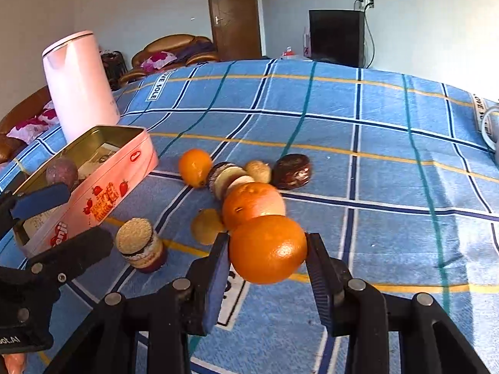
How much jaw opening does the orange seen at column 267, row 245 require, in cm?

I'd estimate 3.7 centimetres.

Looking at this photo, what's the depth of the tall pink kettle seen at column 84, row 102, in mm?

Roughly 325 millimetres.

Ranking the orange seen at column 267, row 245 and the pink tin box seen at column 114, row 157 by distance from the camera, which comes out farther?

The pink tin box sits farther back.

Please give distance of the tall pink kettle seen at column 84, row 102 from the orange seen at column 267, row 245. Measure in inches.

Just about 17.5 inches.

